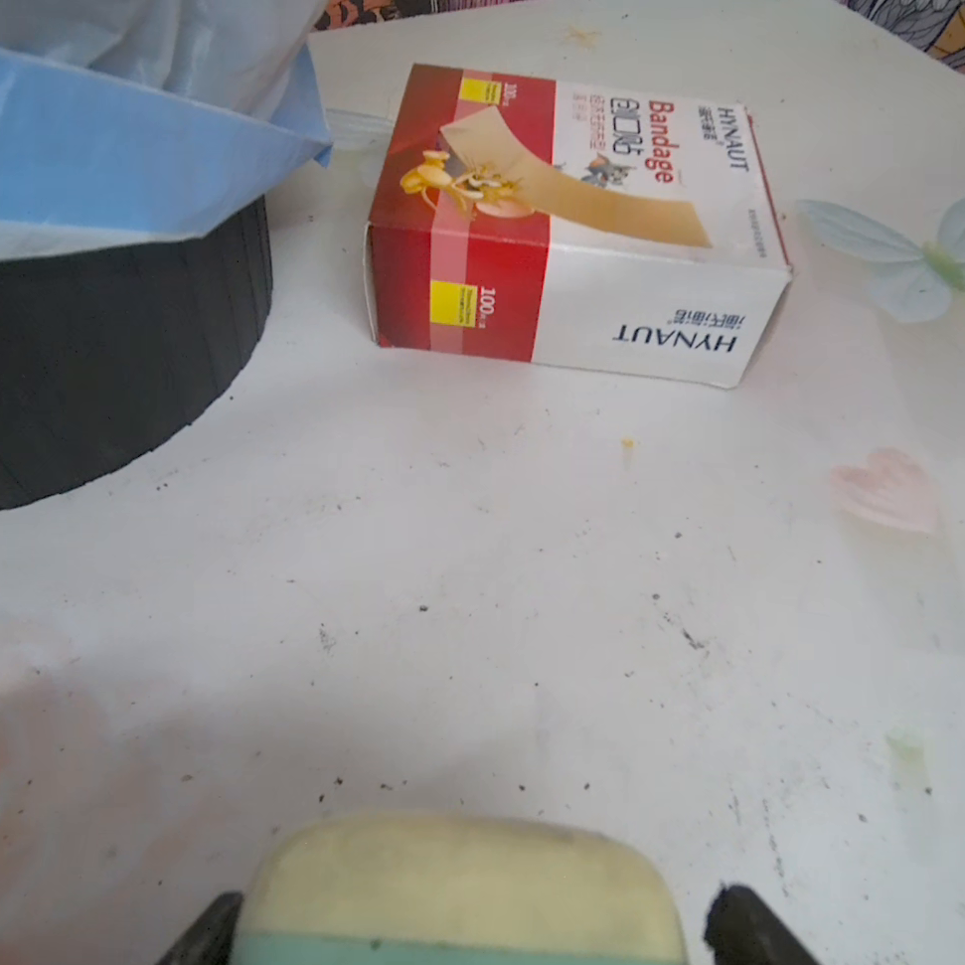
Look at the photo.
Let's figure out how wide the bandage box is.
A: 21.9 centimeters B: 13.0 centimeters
B
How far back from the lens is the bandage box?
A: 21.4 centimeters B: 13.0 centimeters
A
